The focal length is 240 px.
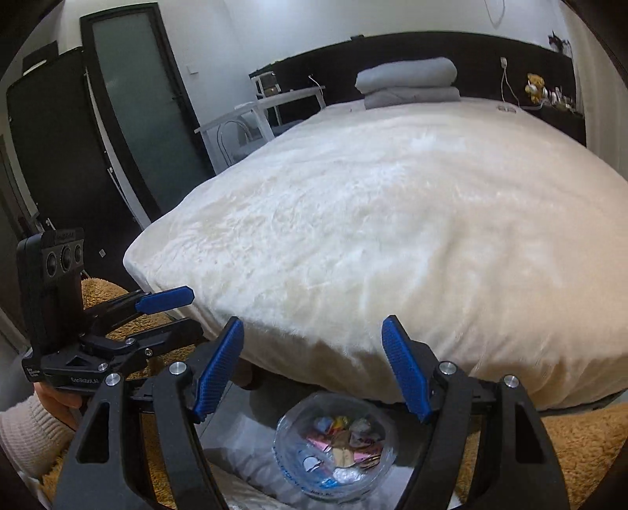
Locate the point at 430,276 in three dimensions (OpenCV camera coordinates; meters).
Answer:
(0.120, 0.016, 0.221)

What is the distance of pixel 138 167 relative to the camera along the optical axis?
1.138 meters

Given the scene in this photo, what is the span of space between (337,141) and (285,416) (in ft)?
2.364

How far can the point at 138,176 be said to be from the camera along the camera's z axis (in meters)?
1.145

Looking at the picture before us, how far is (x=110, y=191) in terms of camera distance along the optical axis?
0.927 metres

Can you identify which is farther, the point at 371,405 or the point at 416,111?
the point at 416,111

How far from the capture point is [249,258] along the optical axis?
0.340 metres

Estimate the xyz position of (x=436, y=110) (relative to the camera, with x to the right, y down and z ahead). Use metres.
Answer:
(0.583, -0.693, 0.847)

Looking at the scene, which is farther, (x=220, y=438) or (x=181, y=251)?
(x=220, y=438)

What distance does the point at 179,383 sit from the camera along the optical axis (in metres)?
0.064

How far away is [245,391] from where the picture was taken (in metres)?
0.659

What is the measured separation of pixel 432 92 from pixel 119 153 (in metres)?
1.918

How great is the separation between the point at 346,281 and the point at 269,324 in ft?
0.326

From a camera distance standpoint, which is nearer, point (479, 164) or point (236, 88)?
point (479, 164)

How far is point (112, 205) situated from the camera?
95.4 centimetres

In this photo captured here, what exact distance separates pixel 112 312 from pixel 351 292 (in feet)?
0.771

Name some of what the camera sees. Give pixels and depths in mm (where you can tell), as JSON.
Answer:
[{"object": "brown shaggy rug", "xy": [581, 443]}, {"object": "bag", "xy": [338, 443], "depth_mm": 443}, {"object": "white chair", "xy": [236, 133], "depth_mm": 1653}, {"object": "dark door", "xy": [134, 98], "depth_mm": 959}]

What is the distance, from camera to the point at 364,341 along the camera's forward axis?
21.5 centimetres
